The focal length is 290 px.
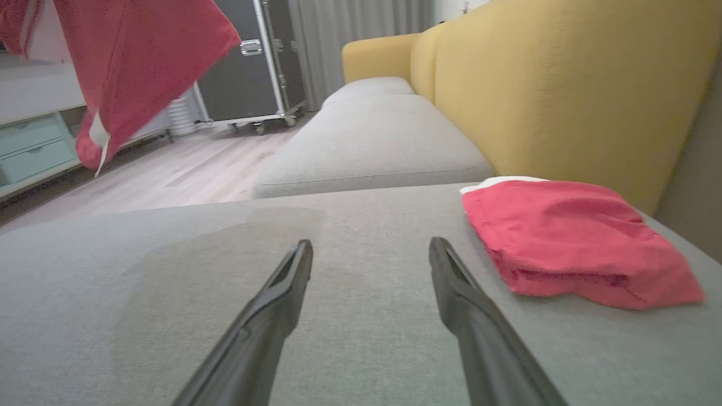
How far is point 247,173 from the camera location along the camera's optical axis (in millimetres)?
1783

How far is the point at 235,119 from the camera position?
264.5 centimetres

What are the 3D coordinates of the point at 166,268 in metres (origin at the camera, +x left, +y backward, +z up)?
(0.204, -0.300, -0.068)

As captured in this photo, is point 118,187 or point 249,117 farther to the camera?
point 249,117

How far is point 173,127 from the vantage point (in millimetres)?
2975

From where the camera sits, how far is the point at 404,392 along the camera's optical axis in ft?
0.552

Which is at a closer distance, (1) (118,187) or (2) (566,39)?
(2) (566,39)

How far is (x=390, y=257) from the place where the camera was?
280 mm

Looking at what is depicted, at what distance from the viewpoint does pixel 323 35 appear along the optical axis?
3308 mm

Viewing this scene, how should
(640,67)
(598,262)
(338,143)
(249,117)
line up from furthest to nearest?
(249,117) → (338,143) → (640,67) → (598,262)

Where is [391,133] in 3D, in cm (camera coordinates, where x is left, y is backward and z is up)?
(-8.1, -78.8, 18.6)

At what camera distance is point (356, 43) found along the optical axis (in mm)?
2662

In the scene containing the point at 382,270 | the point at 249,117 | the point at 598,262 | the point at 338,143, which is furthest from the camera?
the point at 249,117

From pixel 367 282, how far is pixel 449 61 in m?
1.158

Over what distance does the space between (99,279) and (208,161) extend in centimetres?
202.4

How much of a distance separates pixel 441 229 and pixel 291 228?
17.6cm

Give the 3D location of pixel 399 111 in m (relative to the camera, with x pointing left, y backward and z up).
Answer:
(-0.135, -1.039, 0.320)

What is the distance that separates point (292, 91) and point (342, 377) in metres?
3.039

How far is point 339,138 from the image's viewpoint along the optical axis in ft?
2.565

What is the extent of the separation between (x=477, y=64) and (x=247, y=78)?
7.252 feet

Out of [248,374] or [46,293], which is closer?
[248,374]

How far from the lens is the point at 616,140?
50.3cm

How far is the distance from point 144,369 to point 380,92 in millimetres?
1736
